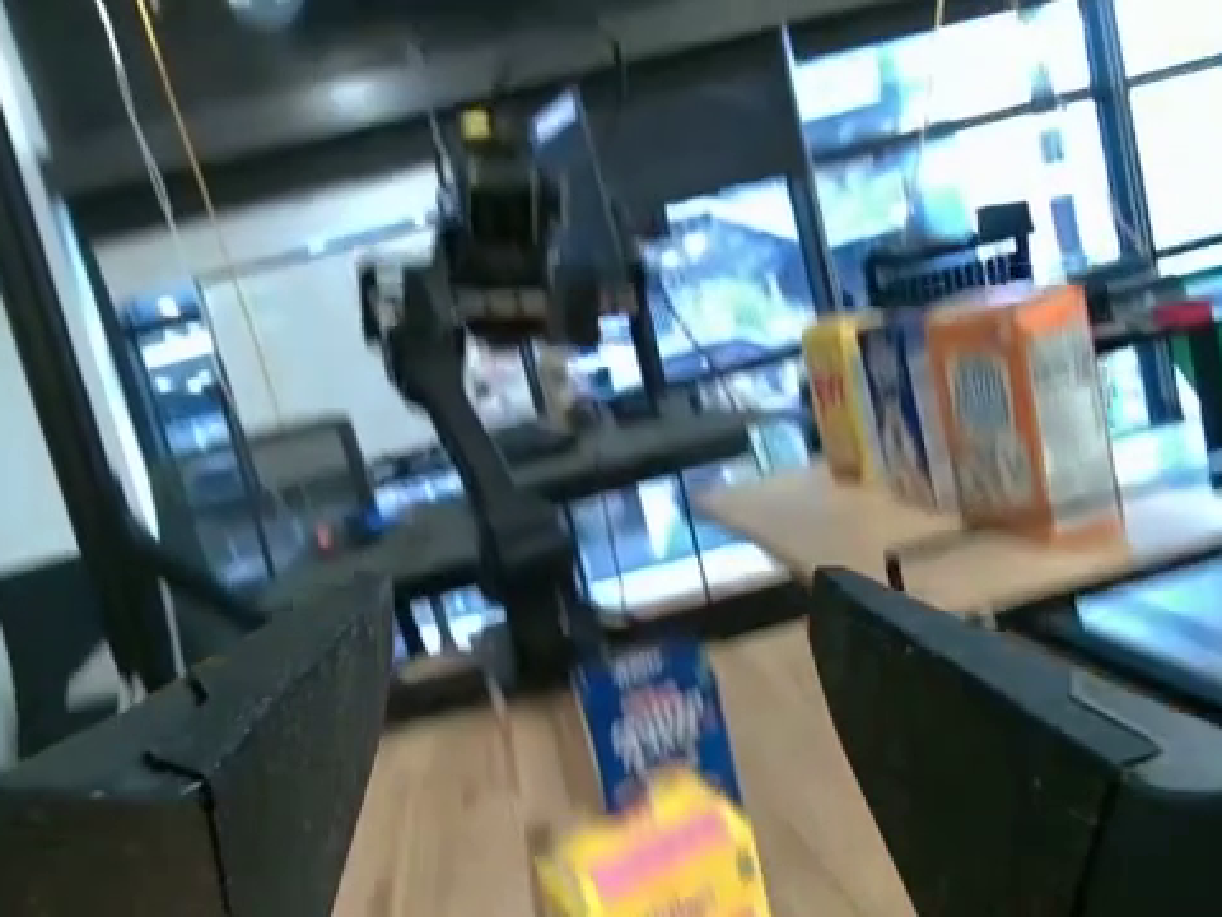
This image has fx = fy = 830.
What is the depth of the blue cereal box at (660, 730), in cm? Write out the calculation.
Physical size ~ 7.3 cm
Edge pixels: (592, 745), (721, 718)
Apparent size = sqrt((721 - 592)**2 + (745 - 718)**2) = 132 px
Distance = focal length * physical size / apparent size = 830 * 7.3 / 132 = 45.9 cm
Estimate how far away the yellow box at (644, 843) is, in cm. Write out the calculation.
Physical size ~ 6.9 cm
Edge pixels: (561, 843), (752, 843)
Apparent size = 752 - 561 = 191 px
Distance = focal length * physical size / apparent size = 830 * 6.9 / 191 = 30.0 cm
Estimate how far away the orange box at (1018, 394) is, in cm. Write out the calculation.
Physical size ~ 12.7 cm
Edge pixels: (1000, 289), (1045, 540)
Apparent size = sqrt((1045 - 1000)**2 + (540 - 289)**2) = 255 px
Distance = focal length * physical size / apparent size = 830 * 12.7 / 255 = 41.3 cm
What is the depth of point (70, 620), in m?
3.256
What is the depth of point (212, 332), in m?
3.647
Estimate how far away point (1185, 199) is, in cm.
379.0
